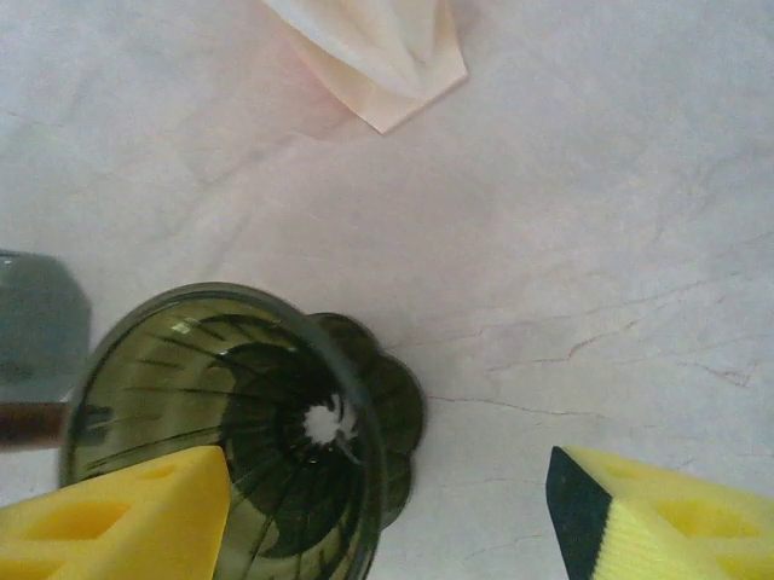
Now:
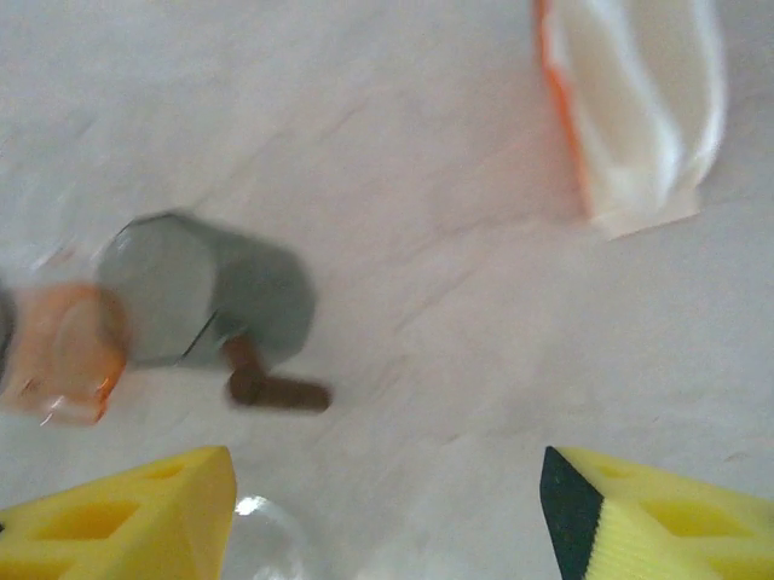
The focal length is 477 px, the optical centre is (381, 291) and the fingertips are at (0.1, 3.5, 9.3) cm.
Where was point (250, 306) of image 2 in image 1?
out of view
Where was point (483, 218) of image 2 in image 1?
[246, 153]
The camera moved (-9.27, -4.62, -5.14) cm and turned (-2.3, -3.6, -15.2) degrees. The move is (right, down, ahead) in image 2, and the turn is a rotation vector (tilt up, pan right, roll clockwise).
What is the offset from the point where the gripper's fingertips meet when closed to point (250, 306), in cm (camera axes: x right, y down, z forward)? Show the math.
Match in image 1: out of view, so can't triangulate
Depth by eye ≈ 25.2 cm
Right of the camera = (x - centre x) * depth / focal length = (250 - 381) * 25.2 / 477 = -6.9 cm
Down from the camera = (y - centre y) * depth / focal length = (306 - 291) * 25.2 / 477 = 0.8 cm
Offset = (right, down, depth) - fingertips = (-6.9, 0.8, 25.2) - (0.1, 3.5, 9.3) = (-7.0, -2.7, 15.9) cm
Would closing now pinch that exact spot? no
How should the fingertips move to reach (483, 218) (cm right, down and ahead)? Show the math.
Match in image 1: (246, 153)
Lens distortion: small
Without the rotation = (246, 153) rotated by (2.3, 3.6, 15.2) degrees = (319, 107)
Shift in x = 319 - 483 = -164 px
Pixels from centre = 319 - 381 = -62 px
Depth = (focal length * move right - pixels from centre * move ahead) / shift = (477 * (-9.27) - (-62) * (-5.14)) / (-164) = (-4421.79 - 318.68) / (-164) = -4740.47 / (-164) = 28.9 cm
Right of the camera = (x - centre x) * depth / focal length = (483 - 381) * 28.9 / 477 = 6.2 cm
Down from the camera = (y - centre y) * depth / focal length = (218 - 291) * 28.9 / 477 = -4.4 cm
Offset = (right, down, depth) - fingertips = (6.2, -4.4, 28.9) - (0.1, 3.5, 9.3) = (6.1, -7.9, 19.6) cm
Would closing now pinch that exact spot? no
